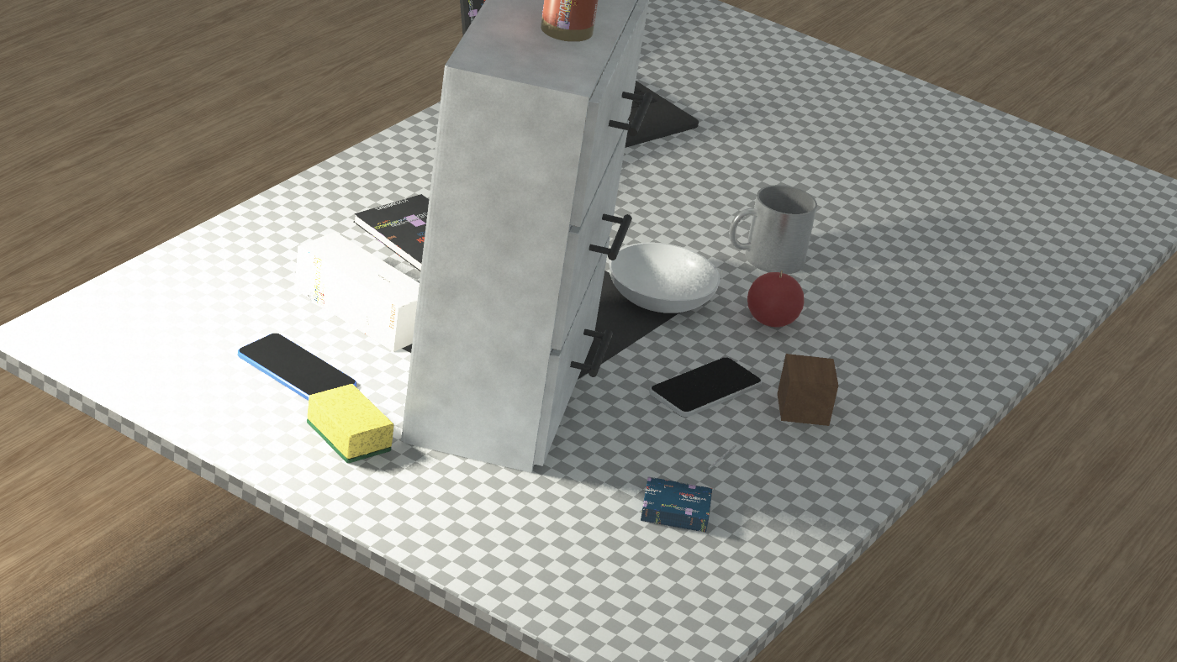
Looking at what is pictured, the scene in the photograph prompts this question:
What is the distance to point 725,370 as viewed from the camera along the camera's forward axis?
3154 millimetres

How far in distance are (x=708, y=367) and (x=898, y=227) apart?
1.838ft

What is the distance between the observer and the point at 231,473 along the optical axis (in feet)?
9.28

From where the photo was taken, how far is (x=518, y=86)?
2.65m

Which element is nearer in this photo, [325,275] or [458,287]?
[458,287]

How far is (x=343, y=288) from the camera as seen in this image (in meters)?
3.12

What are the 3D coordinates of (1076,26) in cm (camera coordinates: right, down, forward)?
(122.0, -76.2, 597.4)

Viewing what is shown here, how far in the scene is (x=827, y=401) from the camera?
120.86 inches

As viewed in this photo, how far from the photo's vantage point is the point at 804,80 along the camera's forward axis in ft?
13.03

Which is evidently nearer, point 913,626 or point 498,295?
point 498,295

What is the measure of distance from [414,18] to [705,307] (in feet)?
7.71

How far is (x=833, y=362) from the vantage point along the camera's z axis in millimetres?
3103

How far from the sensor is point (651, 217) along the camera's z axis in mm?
3499

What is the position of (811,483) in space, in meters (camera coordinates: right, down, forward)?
(0.278, 0.190, 2.974)

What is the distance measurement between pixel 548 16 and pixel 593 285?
1.354ft

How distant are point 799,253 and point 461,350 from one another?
0.73 m
